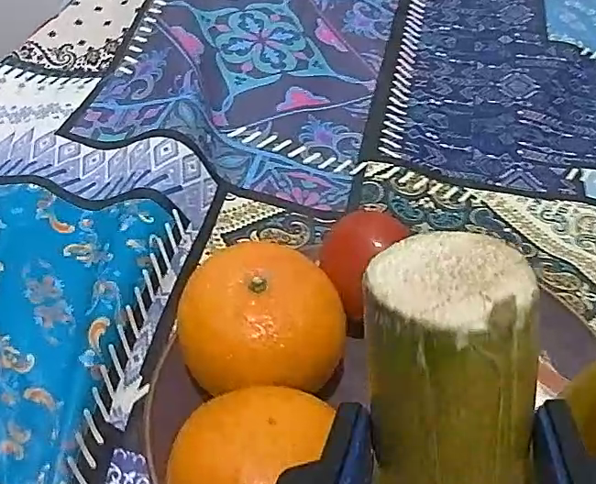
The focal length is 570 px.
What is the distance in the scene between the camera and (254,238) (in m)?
0.304

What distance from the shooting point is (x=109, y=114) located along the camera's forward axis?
33.9 centimetres

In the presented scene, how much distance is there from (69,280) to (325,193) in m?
0.156

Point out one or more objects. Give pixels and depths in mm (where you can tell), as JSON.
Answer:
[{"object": "red tomato", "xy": [368, 247]}, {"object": "dark round plate", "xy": [157, 416], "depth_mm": 210}]

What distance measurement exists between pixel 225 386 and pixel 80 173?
0.165 m

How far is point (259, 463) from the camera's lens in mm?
156

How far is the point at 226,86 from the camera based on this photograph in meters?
0.369

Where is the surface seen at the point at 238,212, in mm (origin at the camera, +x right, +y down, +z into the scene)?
(-33, -17, 314)

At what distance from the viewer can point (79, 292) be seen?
0.249m

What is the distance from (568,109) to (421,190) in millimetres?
161

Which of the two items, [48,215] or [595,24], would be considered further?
[595,24]

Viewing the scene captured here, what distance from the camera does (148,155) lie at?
29.4 centimetres

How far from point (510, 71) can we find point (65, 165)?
1.114 ft

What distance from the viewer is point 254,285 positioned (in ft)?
0.683

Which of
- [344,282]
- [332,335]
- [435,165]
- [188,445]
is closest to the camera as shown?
[188,445]

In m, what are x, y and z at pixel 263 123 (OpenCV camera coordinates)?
(-0.024, -0.076, 0.359)

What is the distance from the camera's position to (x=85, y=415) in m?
0.200

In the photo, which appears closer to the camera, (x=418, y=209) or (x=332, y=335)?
(x=332, y=335)
